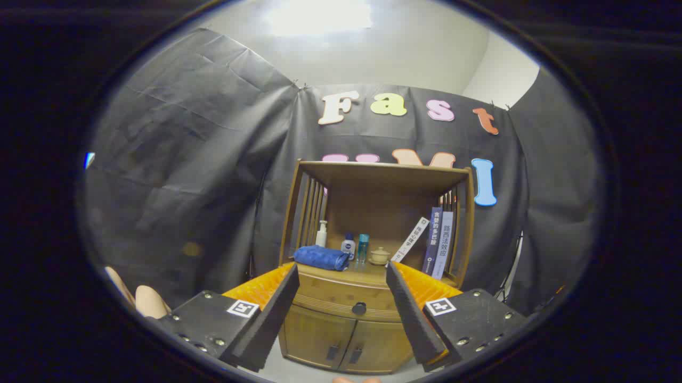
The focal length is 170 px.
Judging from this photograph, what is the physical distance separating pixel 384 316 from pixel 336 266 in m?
0.238

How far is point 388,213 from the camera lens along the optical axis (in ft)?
2.602

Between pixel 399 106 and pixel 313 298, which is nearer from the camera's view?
pixel 313 298

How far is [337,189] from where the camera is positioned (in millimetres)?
852

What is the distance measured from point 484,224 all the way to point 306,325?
0.972 metres

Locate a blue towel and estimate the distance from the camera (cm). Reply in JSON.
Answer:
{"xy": [321, 257], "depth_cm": 52.4}

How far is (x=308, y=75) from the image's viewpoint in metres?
1.280

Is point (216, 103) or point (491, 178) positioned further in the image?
point (491, 178)

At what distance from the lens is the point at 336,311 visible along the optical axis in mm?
406

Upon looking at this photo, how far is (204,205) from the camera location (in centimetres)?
56.3

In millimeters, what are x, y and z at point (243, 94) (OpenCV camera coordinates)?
(-630, -733, 745)

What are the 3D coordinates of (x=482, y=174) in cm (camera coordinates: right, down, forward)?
(81.1, -16.5, 78.5)

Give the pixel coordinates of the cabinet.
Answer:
[351,329]

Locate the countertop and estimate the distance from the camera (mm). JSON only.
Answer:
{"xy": [367, 272], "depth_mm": 549}

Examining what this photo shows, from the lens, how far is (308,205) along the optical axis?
2.204 ft

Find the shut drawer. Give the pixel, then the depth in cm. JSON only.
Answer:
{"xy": [341, 304], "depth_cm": 41.3}

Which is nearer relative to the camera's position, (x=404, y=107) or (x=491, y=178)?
(x=491, y=178)

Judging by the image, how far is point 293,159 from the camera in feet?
3.167

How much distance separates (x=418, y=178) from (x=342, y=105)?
93.5 centimetres

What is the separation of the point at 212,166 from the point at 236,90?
607 millimetres

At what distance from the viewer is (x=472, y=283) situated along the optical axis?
641mm
